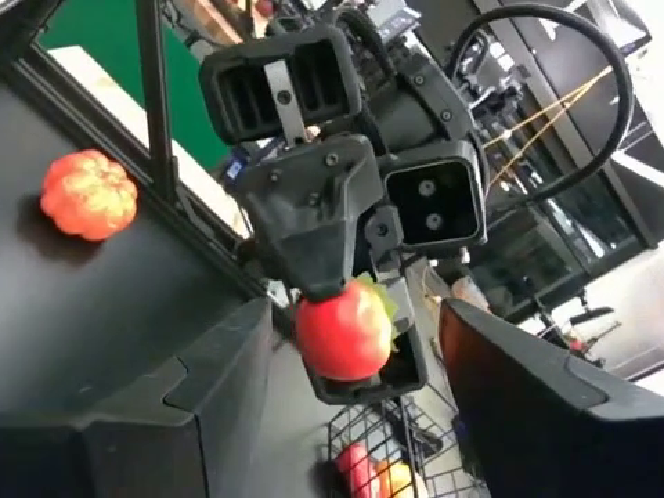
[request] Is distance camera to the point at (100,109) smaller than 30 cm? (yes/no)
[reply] No
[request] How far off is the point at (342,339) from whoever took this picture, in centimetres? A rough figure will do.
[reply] 14 cm
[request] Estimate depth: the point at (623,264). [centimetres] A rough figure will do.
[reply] 473 cm
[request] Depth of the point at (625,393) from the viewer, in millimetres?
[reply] 64 mm
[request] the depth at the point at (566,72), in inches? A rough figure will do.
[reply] 158 in
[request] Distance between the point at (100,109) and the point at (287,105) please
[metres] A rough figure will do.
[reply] 0.44 m
